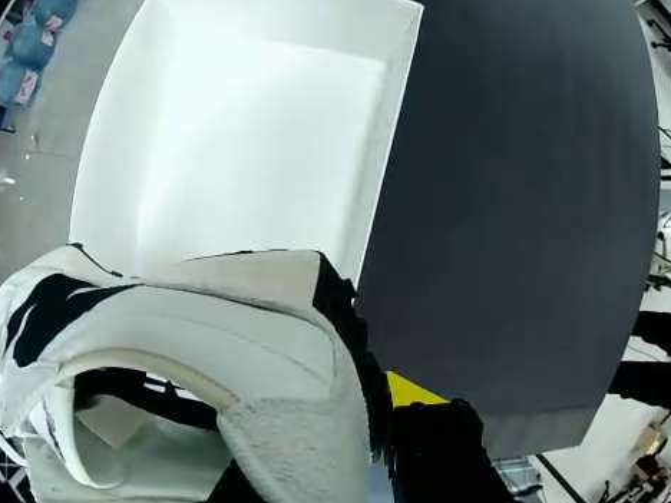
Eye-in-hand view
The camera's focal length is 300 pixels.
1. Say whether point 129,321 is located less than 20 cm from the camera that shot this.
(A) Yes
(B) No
(A) Yes
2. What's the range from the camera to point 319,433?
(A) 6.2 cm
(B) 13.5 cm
(A) 6.2 cm
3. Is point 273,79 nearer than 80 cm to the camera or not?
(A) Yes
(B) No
(A) Yes
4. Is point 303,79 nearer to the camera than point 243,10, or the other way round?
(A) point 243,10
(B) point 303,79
(A) point 243,10
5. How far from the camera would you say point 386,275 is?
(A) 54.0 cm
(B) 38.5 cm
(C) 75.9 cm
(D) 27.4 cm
(B) 38.5 cm
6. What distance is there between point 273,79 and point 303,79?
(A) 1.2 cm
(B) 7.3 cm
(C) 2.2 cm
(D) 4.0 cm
(D) 4.0 cm
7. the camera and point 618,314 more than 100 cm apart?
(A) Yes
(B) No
(B) No
